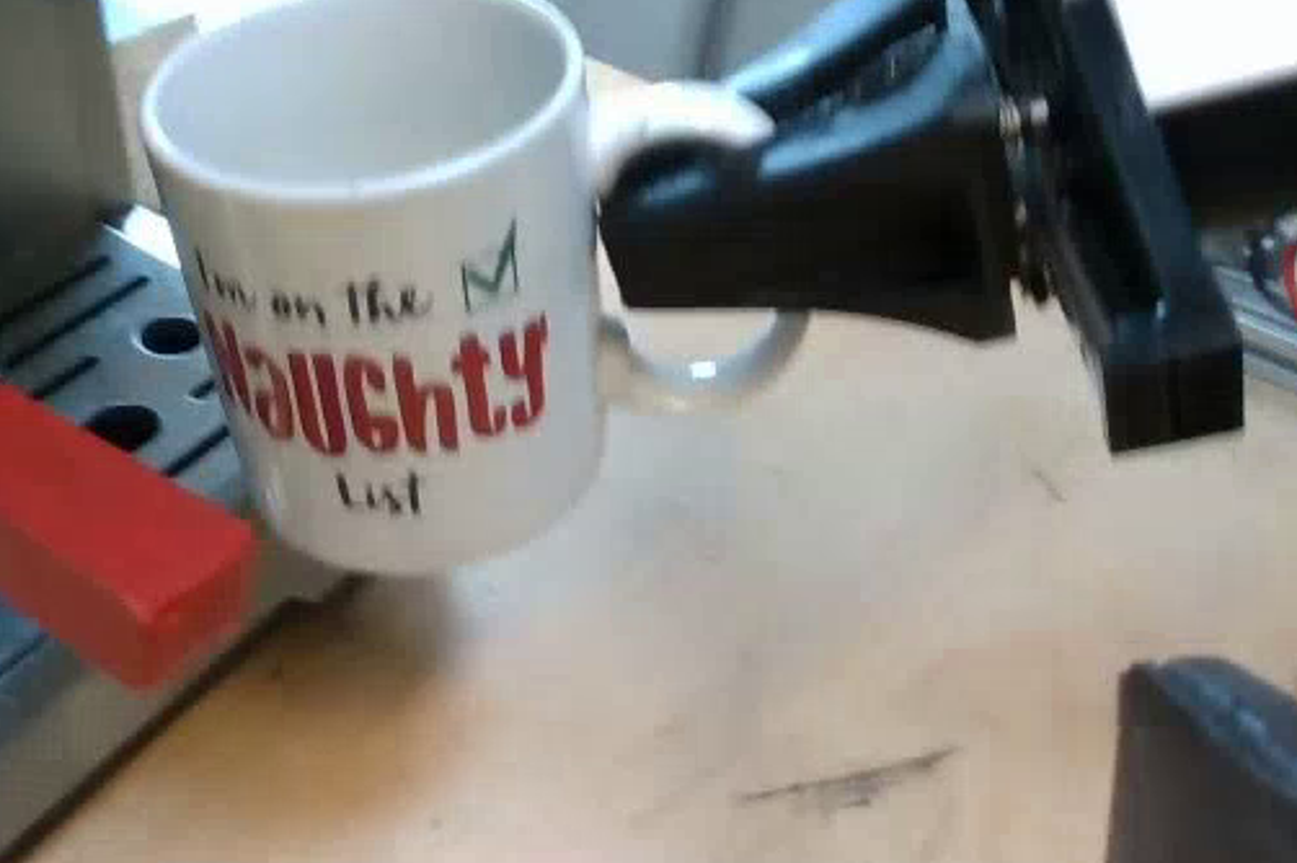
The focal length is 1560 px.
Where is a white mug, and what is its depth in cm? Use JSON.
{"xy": [373, 267], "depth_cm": 26.7}
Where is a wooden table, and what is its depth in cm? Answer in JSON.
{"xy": [696, 732], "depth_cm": 43.3}
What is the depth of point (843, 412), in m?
0.551
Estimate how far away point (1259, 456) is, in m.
0.558
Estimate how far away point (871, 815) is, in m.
0.418
